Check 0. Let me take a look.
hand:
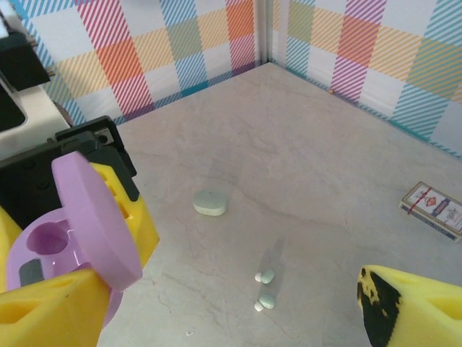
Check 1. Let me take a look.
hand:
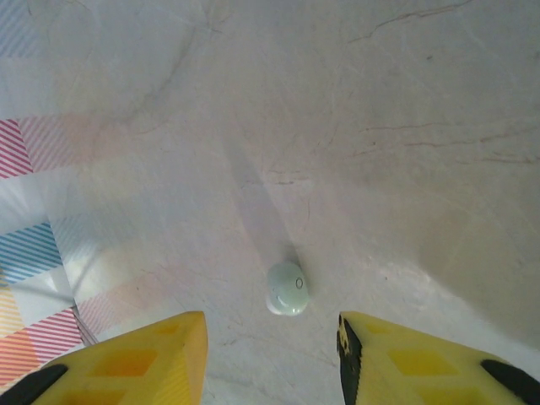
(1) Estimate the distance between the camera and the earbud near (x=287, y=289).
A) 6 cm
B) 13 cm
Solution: B
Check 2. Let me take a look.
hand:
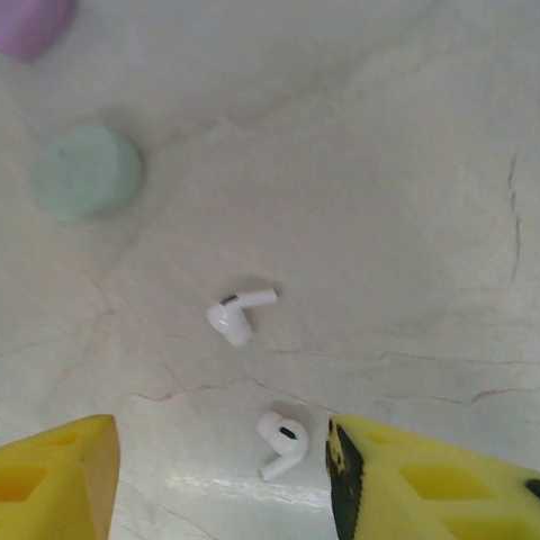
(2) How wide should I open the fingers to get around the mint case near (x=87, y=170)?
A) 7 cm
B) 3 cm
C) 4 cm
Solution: C
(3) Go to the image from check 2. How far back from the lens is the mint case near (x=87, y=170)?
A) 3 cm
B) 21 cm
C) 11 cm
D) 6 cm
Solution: B
